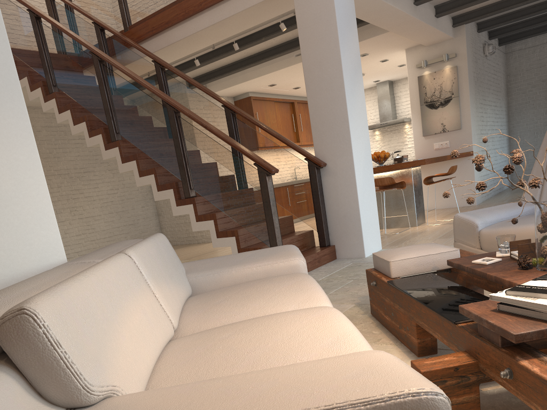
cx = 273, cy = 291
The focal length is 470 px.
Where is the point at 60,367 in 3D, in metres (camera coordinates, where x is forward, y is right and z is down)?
(1.00, -0.46, 0.16)

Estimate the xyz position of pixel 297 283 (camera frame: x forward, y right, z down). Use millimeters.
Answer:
(2227, 116, -38)

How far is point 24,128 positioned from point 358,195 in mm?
3391

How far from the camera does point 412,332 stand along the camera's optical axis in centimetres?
225

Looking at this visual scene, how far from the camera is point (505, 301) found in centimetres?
150

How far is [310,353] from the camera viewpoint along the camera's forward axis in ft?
4.38

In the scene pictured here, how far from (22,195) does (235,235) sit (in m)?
2.63

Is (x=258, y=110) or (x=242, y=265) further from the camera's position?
(x=258, y=110)

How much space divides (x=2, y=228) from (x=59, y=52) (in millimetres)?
4500

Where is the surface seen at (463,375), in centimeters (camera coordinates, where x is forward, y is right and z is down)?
(160, 66, 29)

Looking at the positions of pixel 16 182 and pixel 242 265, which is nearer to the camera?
pixel 16 182

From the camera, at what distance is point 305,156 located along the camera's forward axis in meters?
4.96

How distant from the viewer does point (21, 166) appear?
6.99 feet

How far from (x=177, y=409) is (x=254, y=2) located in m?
5.44

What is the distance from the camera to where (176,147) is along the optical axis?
15.7ft

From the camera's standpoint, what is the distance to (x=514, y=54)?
997cm

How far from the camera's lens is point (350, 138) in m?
4.73

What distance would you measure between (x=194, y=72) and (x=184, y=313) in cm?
729

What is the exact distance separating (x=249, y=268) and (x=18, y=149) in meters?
1.28

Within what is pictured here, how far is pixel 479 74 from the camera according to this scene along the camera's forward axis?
27.0 ft

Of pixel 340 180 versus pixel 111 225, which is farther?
pixel 111 225

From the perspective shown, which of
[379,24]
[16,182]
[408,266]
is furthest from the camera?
[379,24]

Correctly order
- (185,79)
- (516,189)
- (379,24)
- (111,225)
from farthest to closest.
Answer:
(516,189) > (111,225) > (379,24) > (185,79)
